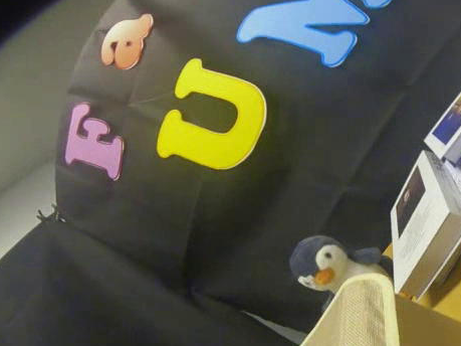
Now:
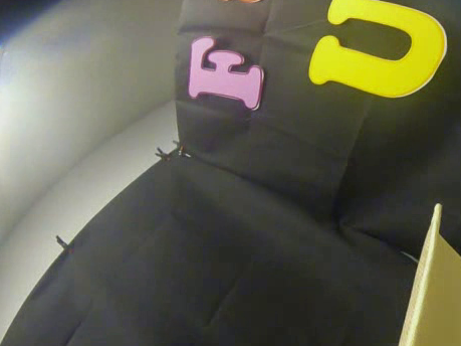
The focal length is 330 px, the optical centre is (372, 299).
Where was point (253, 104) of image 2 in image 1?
[114, 174]
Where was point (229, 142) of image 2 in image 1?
[95, 209]
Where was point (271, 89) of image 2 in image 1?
[128, 160]
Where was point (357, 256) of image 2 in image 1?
[201, 317]
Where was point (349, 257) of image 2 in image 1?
[194, 319]
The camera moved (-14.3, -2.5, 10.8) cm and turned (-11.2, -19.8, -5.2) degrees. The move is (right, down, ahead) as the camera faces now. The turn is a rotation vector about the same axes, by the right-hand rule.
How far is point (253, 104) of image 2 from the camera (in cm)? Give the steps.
Match in image 1: (114, 174)
Lens distortion: too large to triangulate
Depth by eye: about 76.5 cm
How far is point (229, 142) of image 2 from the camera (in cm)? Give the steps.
Match in image 1: (95, 209)
Lens distortion: too large to triangulate
Depth by eye: about 91.2 cm
